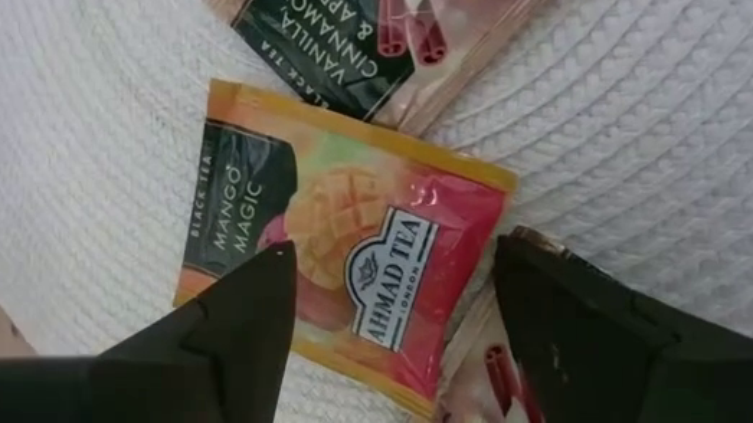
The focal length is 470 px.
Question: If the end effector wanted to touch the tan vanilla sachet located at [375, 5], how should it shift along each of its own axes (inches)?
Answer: left by 0.2, then up by 2.1, then forward by 0.5

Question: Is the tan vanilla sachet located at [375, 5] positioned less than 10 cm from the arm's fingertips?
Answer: Yes

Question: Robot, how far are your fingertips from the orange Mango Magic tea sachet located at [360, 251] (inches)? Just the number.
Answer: 0.3

